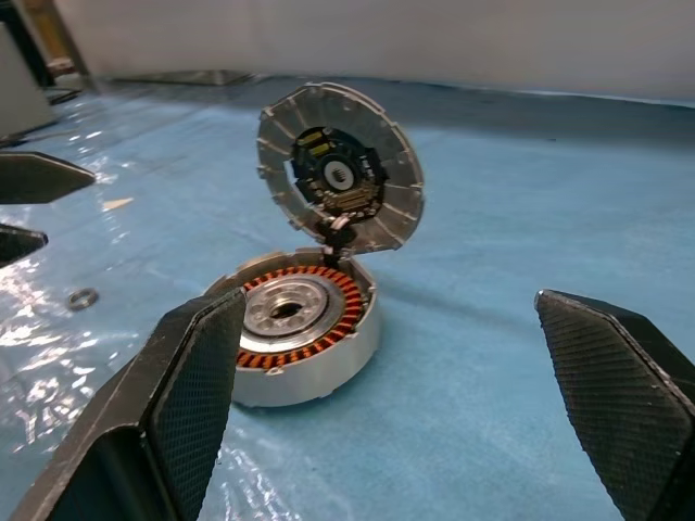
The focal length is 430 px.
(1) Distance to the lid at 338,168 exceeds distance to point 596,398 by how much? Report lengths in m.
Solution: 0.127 m
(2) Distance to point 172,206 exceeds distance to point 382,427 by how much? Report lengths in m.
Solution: 0.254 m
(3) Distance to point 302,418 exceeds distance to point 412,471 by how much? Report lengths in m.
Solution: 0.028 m
